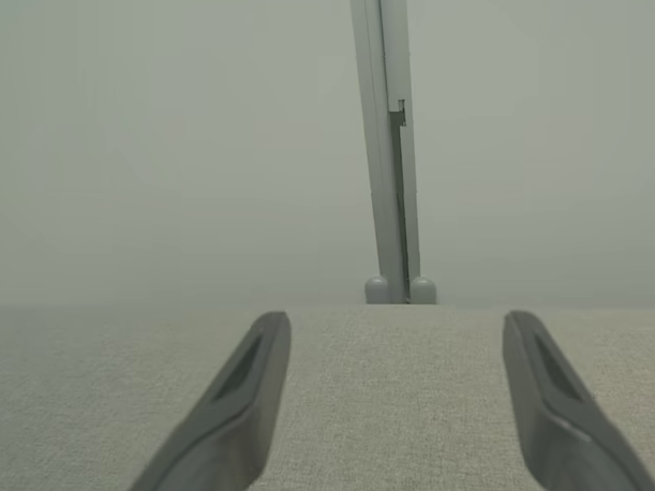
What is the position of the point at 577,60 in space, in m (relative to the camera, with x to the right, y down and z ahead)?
(0.300, -0.223, 0.625)

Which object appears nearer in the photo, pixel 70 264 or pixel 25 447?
pixel 25 447

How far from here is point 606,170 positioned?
2.172 feet

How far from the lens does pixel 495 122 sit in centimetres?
68.1

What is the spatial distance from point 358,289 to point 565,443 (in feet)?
2.513

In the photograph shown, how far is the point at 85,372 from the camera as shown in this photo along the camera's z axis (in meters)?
0.425

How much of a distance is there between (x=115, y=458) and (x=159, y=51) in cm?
60.3

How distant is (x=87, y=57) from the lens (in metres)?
0.804

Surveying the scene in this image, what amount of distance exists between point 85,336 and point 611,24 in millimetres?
650

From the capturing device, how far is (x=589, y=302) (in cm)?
73.9

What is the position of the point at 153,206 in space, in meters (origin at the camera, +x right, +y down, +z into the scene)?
(-0.273, -0.059, 0.877)

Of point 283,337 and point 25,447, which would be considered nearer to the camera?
point 283,337

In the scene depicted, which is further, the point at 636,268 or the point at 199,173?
the point at 199,173

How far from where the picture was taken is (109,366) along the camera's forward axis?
0.430 metres

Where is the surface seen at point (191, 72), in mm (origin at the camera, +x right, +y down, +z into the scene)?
(-186, -236, 770)

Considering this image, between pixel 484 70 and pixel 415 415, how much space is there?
1.610ft

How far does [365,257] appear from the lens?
815 mm

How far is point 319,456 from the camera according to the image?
29.9 centimetres

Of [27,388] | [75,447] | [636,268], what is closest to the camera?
[75,447]

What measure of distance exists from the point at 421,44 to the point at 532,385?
0.654 metres

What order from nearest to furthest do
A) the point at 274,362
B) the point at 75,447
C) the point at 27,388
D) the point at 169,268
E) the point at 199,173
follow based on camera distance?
the point at 274,362, the point at 75,447, the point at 27,388, the point at 199,173, the point at 169,268

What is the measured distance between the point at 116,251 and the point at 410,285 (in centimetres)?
49.8

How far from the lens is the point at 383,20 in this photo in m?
0.677
